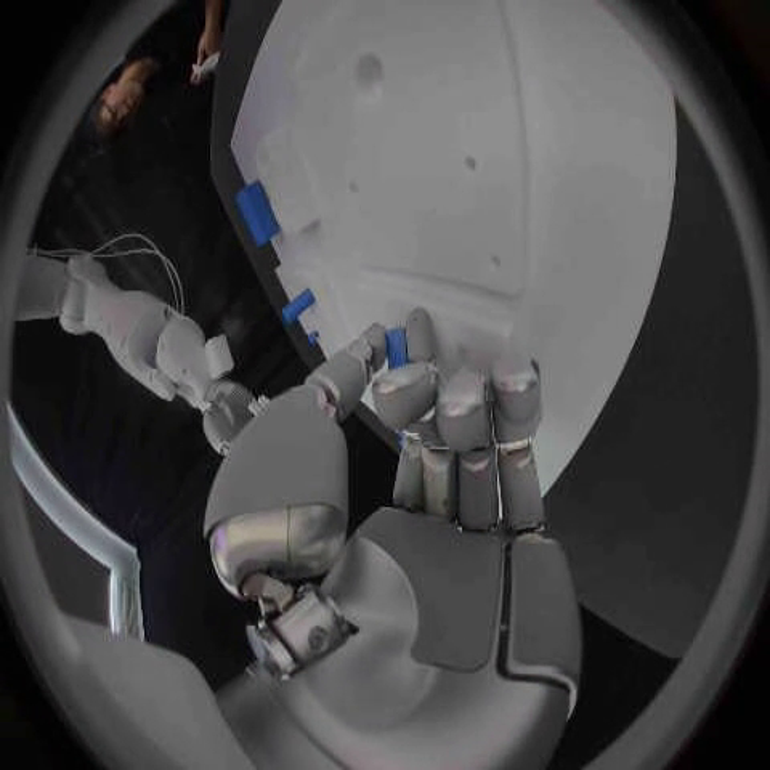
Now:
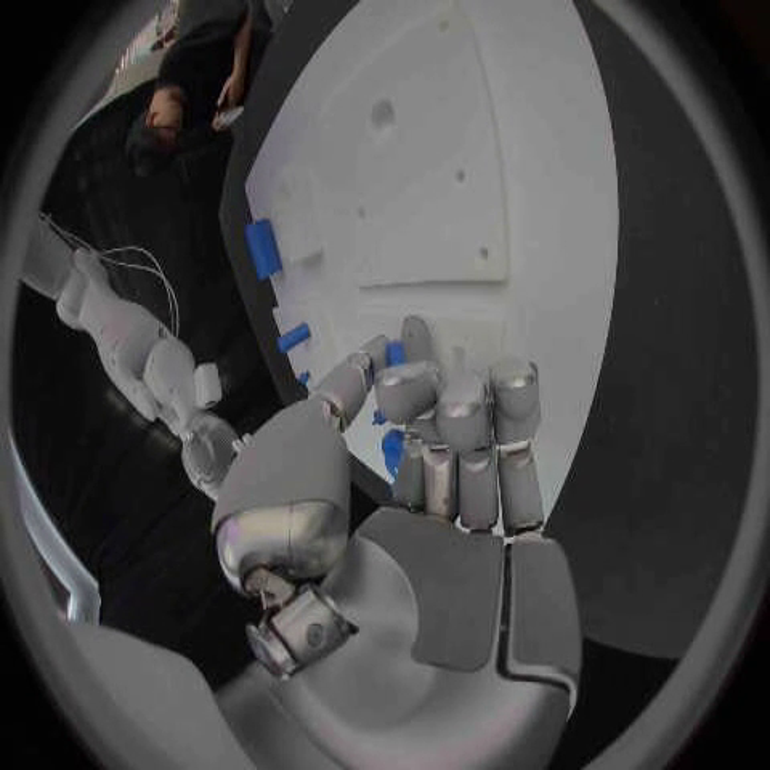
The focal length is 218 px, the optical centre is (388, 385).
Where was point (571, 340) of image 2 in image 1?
[583, 366]
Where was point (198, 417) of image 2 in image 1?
[214, 387]
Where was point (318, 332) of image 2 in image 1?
[324, 300]
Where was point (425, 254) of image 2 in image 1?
[428, 247]
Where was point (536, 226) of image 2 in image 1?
[562, 239]
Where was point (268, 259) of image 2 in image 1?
[265, 224]
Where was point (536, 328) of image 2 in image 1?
[547, 344]
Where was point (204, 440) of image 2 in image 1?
[222, 406]
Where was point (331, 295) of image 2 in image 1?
[332, 266]
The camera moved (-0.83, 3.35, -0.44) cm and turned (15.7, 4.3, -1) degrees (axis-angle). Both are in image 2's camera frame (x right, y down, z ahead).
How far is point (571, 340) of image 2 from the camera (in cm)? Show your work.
In image 1: (583, 366)
Lens distortion: too large to triangulate
Depth by eye ≈ 8.3 cm
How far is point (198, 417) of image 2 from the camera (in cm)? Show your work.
In image 1: (214, 387)
Lens distortion: too large to triangulate
Depth by eye ≈ 27.1 cm
